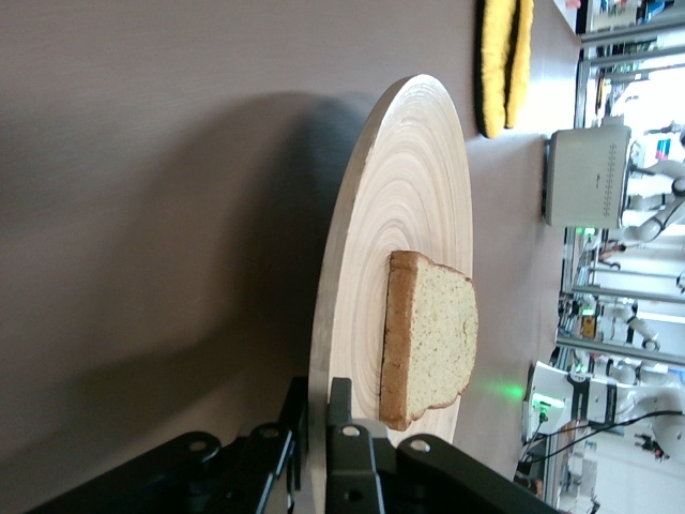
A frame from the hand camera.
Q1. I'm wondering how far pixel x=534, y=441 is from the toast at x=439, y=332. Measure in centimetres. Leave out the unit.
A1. 101.0

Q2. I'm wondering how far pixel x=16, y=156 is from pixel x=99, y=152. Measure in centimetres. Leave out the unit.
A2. 2.5

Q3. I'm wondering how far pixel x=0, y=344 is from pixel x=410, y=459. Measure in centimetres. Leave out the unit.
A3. 12.6

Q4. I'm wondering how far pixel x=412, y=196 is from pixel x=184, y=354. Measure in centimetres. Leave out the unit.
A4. 17.7

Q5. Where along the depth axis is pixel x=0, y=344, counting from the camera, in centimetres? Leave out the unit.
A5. 12.5

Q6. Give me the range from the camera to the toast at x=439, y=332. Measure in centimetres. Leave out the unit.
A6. 29.8

